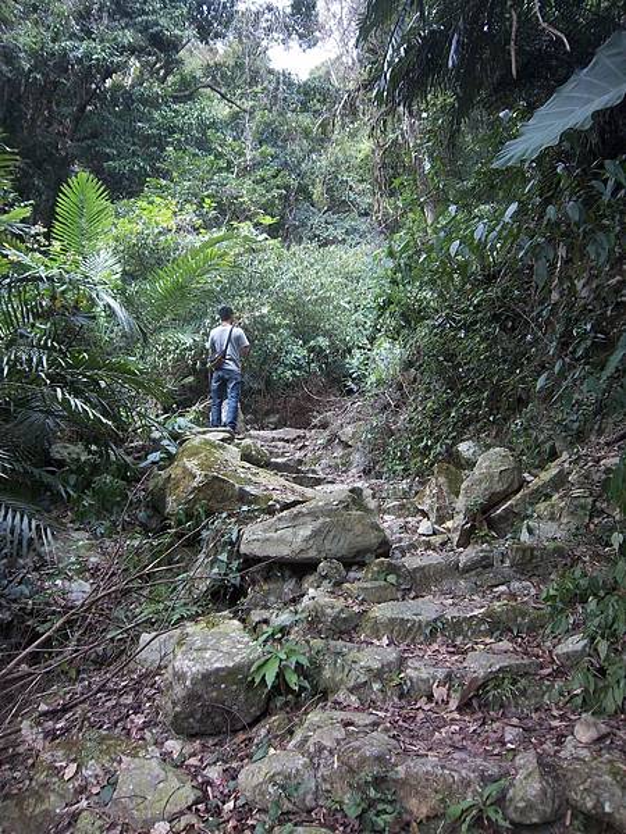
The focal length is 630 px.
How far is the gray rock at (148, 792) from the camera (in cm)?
254.3
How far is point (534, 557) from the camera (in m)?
3.566
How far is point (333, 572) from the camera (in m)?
3.758
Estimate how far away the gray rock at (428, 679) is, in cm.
278.9
